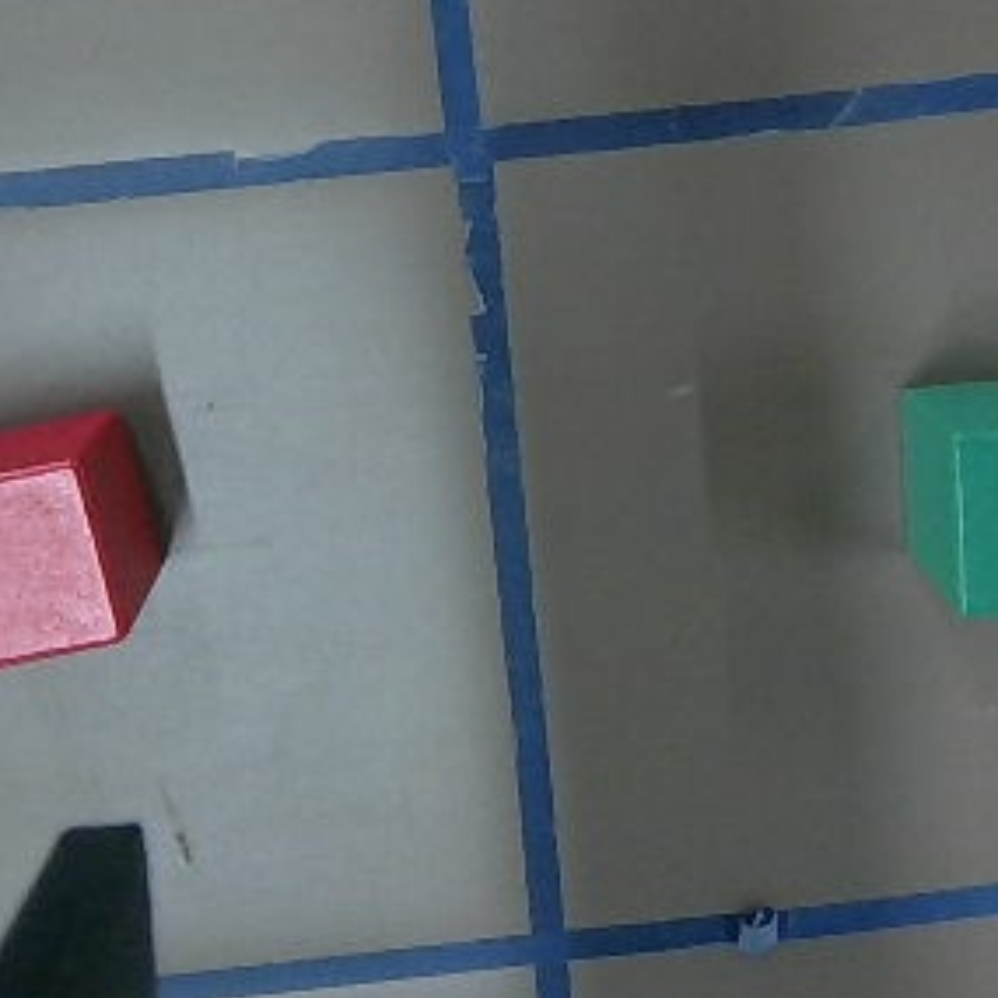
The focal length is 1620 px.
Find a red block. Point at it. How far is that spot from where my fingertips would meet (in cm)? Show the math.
Where the fingertips would meet: pixel (632, 851), depth ~ 16.0 cm
Red block: pixel (26, 527), depth ~ 39.7 cm
Forward = object depth - fingertip depth = 39.7 - 16.0 = 23.7 cm
Right of the fingertips ~ -13.0 cm
Down from the fingertips ~ 0.6 cm
Distance = sqrt(forward**2 + right**2 + down**2) = sqrt(23.7**2 + (-13.0)**2 + 0.6**2) = 27.0 cm
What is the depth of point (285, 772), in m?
0.469
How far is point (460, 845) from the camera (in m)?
0.474
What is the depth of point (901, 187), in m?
0.445
